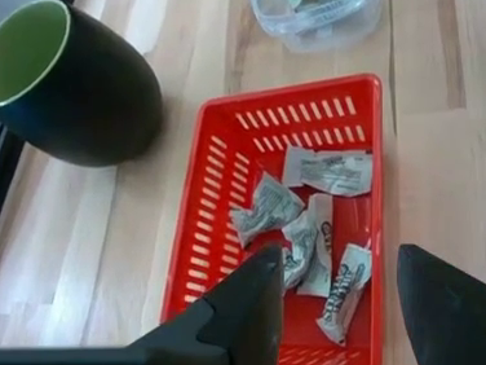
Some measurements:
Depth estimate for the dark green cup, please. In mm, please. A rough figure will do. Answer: 258 millimeters
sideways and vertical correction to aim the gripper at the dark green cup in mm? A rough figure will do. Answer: 159 millimeters to the left / 27 millimeters up
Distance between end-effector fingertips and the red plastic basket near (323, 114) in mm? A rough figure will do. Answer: 154 millimeters
